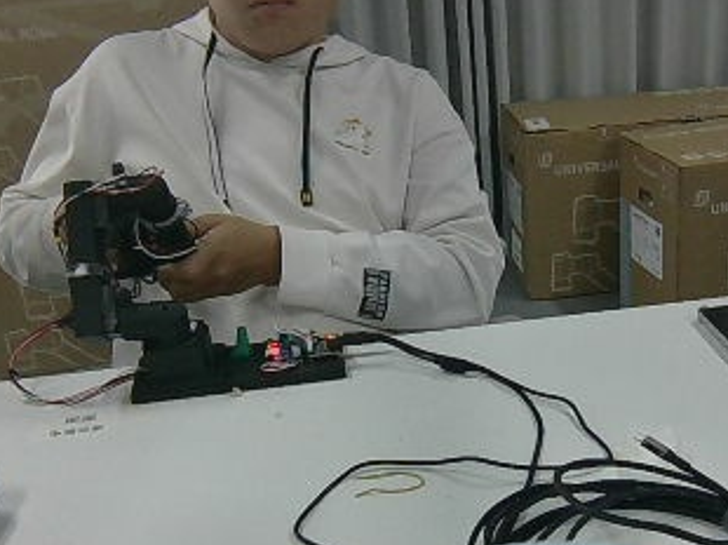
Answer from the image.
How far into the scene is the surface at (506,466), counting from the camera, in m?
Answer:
I'd say 0.850 meters.
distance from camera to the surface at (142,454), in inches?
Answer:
I'd estimate 36.7 inches.
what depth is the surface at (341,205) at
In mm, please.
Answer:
It's roughly 1331 millimeters from the lens.
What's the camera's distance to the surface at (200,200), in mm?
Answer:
Estimated at 1321 millimeters.
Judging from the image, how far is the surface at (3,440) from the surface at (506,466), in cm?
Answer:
It's about 44.6 centimeters.
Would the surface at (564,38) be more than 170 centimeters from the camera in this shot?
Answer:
yes
